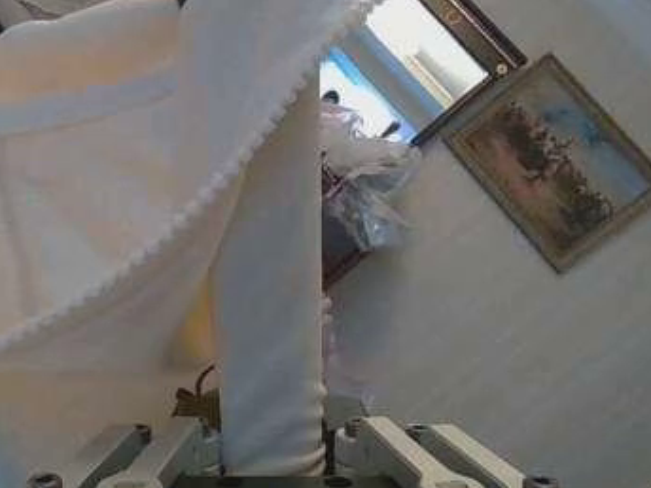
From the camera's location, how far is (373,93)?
11.559 feet

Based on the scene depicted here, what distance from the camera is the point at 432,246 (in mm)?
3526

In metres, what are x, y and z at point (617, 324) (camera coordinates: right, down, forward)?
(1.278, 0.355, 3.458)

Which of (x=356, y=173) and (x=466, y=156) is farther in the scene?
(x=466, y=156)

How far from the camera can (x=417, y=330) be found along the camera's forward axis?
352.4cm

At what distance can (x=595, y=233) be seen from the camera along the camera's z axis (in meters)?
3.469

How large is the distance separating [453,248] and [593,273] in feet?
2.012

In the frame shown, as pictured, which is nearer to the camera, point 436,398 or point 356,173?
point 356,173

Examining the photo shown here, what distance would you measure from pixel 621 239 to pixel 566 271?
27.2 centimetres

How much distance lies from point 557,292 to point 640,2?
134.2cm

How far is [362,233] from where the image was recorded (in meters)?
3.018

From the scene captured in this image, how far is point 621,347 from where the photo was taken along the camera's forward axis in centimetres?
345.5

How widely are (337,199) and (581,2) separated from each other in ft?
4.944

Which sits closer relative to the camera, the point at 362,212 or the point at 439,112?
the point at 362,212

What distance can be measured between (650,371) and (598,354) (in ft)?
0.724

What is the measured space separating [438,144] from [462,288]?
0.674m

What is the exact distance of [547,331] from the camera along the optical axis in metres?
3.482

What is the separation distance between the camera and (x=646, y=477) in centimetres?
343.2

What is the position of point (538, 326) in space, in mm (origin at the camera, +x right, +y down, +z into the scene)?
(946, 370, 3485)

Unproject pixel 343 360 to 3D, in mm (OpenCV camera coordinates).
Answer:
(75, 536, 3464)

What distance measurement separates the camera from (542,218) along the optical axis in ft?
11.442
